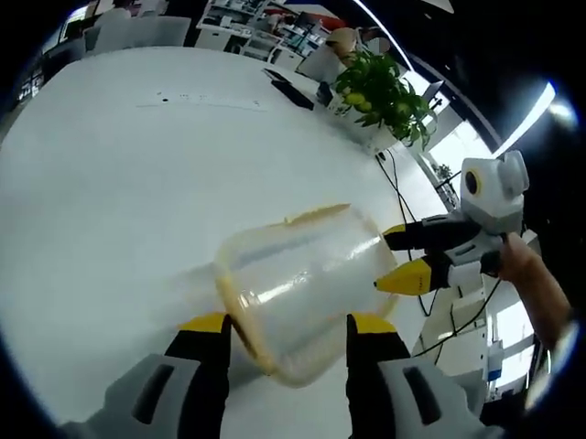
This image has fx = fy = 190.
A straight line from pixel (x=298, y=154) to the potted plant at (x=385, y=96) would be 37.1 cm long.
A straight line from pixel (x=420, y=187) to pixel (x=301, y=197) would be 91.6 cm long.
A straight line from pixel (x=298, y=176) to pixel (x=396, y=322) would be 29.3 cm long.
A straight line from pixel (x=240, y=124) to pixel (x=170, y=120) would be 12.3 cm long.
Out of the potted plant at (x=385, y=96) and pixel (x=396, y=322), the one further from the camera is the potted plant at (x=385, y=96).
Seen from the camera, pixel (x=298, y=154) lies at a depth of 33.9 cm.
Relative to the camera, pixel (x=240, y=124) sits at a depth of 29.7 cm.
